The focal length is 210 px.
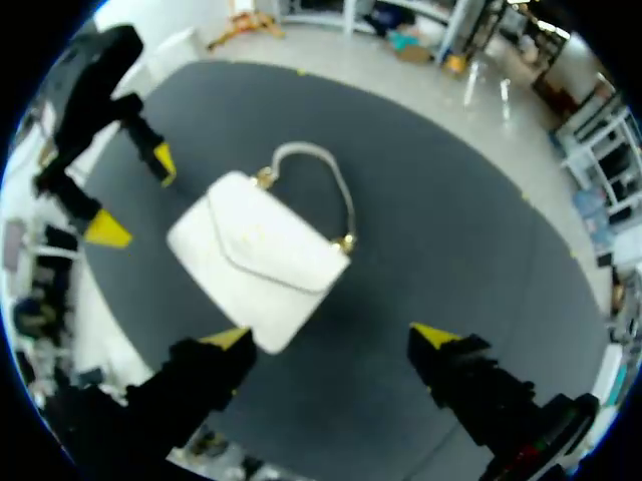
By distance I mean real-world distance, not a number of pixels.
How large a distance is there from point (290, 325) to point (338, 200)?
0.177 metres

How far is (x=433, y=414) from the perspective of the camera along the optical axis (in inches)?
8.81

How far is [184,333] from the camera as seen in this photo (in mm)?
247

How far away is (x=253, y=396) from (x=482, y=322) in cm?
35.4

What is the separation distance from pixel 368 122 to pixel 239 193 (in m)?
0.255

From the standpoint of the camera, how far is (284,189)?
0.296 meters

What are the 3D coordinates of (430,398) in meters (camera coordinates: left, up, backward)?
(-0.147, -0.219, -0.231)

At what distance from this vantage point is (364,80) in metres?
0.363

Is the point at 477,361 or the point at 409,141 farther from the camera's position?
the point at 409,141

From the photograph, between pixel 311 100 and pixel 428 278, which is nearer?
pixel 428 278

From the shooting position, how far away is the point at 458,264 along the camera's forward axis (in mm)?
276

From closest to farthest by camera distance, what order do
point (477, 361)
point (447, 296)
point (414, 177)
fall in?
1. point (477, 361)
2. point (447, 296)
3. point (414, 177)

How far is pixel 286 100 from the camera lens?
34.1cm

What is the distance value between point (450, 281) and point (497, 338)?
14.4 centimetres

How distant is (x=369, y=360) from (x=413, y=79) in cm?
59.5

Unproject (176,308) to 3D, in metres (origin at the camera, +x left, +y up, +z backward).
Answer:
(0.235, -0.090, -0.255)

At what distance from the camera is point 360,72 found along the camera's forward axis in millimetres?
367

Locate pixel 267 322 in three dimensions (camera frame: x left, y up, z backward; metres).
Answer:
(0.065, -0.076, -0.206)

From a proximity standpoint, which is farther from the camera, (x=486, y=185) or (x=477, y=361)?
(x=486, y=185)

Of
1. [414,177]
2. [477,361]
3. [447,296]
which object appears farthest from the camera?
[414,177]

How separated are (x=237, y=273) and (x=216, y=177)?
187 mm

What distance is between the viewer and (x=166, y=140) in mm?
326

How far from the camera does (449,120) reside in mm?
344
